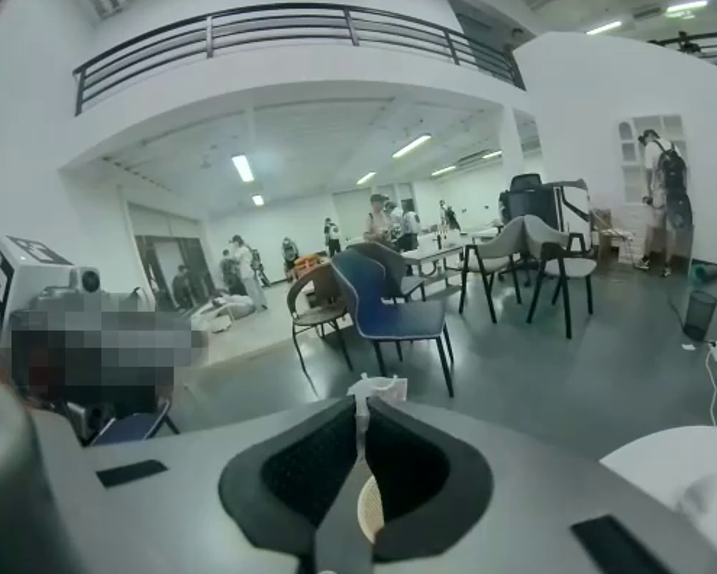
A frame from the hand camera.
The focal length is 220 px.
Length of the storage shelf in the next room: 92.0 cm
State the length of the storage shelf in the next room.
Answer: The storage shelf in the next room is 92.0 cm long.
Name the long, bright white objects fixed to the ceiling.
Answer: Ceiling lights
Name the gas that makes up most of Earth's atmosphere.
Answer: Nitrogen makes up most of Earth's atmosphere.
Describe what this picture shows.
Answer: A wide-angle view past a gripper's dark jaws shows a large white-walled room with chairs, tables and several people standing about, beneath a curved balcony with a black railing.
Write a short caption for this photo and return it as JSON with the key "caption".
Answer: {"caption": "A gripper's view of a busy indoor space with chairs and people"}
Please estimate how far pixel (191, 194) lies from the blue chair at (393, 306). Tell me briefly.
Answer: Measured point to point, pixel (191, 194) and the blue chair at (393, 306) are 495 cm apart.
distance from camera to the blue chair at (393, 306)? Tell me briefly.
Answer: The blue chair at (393, 306) has a depth from the camera of 135 cm.
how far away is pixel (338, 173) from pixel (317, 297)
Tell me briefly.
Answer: As the crow flies, pixel (317, 297) to pixel (338, 173) is 427 cm.
